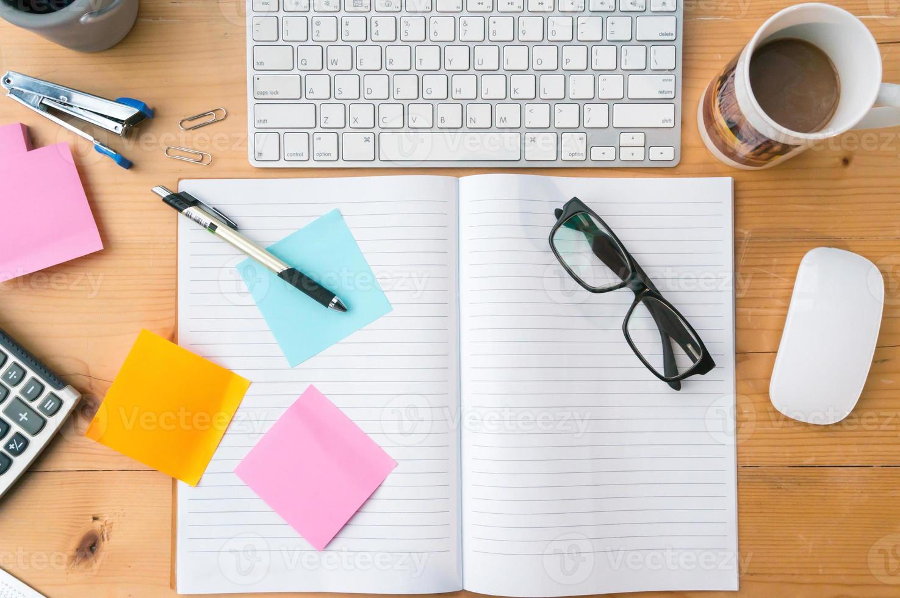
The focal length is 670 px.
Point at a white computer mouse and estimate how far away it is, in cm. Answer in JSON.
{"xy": [828, 337], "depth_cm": 41.6}
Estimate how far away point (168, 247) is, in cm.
44.5
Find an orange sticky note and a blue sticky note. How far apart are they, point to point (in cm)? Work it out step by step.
Orange sticky note: at (168, 408), depth ≈ 43.4 cm
Blue sticky note: at (326, 270), depth ≈ 44.0 cm
Offset in the image plane ≈ 13.5 cm
Depth offset = 44.0 - 43.4 = 0.6 cm
Total distance = √(offset in the image plane² + depth offset²) = √(13.5² + 0.6²) = 13.5 cm
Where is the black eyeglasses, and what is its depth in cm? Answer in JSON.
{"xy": [647, 307], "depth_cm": 43.3}
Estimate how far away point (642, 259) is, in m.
0.442
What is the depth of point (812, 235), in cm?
44.4
